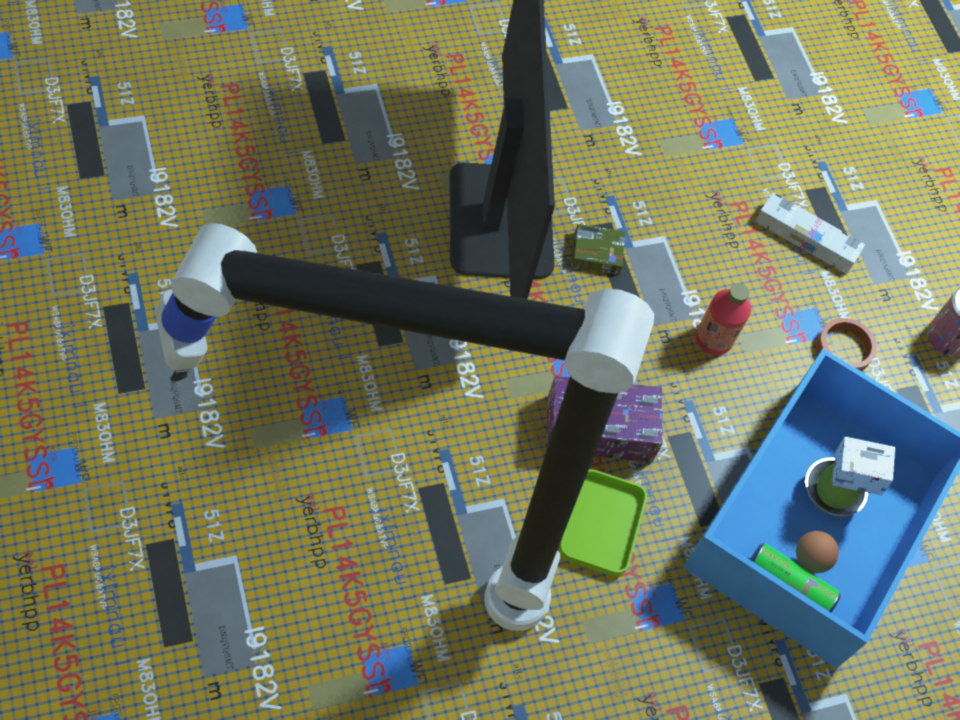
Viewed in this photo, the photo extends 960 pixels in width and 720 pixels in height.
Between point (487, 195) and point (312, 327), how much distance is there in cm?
35.5

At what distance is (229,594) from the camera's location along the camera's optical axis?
196.8 centimetres

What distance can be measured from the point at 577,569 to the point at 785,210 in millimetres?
741

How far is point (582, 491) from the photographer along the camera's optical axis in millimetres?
2108

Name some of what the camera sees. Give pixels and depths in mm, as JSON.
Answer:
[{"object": "bottle", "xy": [724, 320], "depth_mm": 2170}]

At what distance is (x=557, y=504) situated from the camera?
1.65 metres

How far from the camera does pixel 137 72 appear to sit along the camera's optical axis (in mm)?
2386

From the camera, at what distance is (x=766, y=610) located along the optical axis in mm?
2022

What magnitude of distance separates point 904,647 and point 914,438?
12.63 inches

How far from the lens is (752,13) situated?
262.9cm

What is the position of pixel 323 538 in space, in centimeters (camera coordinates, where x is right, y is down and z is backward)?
(-22.4, 25.6, -202.5)

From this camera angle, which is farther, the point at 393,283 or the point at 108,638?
the point at 108,638

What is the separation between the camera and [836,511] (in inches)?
84.08

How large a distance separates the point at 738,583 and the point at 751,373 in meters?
0.39

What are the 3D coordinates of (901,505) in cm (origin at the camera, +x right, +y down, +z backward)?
(64.6, 22.3, -216.4)

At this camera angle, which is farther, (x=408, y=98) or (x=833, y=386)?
(x=408, y=98)

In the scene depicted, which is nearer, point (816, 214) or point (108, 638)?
point (108, 638)

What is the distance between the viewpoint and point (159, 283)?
2.19m
